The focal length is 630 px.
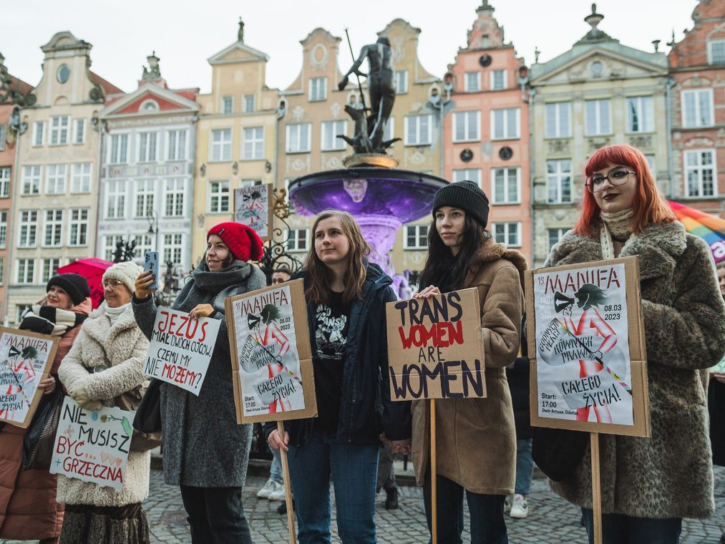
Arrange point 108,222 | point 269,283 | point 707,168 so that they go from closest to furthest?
point 269,283
point 707,168
point 108,222

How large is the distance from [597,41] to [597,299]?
2948 cm

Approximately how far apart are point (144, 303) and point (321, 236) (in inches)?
44.6

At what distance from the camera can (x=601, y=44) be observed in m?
28.0

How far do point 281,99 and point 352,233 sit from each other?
29251mm

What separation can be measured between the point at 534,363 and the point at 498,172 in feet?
88.3

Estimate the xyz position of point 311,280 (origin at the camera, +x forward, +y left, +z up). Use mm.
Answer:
(3106, 250, -40)

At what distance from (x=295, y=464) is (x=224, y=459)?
47cm

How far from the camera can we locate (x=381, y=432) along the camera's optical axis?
9.38ft

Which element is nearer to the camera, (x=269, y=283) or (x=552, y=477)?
(x=552, y=477)

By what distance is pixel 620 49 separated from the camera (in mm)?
27799

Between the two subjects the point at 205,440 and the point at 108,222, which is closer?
the point at 205,440

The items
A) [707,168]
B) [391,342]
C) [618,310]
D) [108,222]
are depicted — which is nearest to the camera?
[618,310]

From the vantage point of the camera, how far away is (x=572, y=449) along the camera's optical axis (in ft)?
8.17

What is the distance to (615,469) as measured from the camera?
241cm

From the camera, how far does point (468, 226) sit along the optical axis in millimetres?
2946

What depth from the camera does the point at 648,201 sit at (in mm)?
2566

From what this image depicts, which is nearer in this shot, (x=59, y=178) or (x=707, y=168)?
(x=707, y=168)

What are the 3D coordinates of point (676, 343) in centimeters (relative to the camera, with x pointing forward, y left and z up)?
(235, -116, -27)

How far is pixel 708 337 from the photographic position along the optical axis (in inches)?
92.6

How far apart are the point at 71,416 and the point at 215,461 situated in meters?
1.15

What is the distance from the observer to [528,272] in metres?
2.67

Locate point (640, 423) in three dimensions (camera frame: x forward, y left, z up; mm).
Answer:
(2278, -994, -541)
